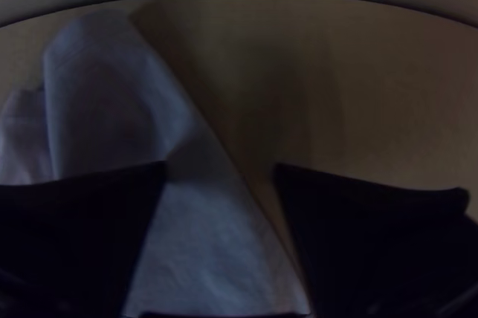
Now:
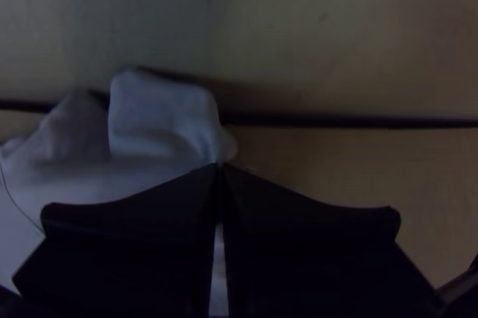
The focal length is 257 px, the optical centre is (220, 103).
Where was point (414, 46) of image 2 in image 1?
out of view
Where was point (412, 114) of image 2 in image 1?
out of view
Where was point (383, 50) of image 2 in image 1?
out of view
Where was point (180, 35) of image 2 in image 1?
out of view
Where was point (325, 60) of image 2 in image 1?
out of view
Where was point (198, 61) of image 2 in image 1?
out of view
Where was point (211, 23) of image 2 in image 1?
out of view
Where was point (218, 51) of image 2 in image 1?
out of view
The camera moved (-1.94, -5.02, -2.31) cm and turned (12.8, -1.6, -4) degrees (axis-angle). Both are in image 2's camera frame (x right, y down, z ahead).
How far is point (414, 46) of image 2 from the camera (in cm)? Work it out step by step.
In image 1: out of view, so can't triangulate
Depth by eye ≈ 11.1 cm
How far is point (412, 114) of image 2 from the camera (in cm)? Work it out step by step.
In image 1: out of view, so can't triangulate
Depth by eye ≈ 17.2 cm
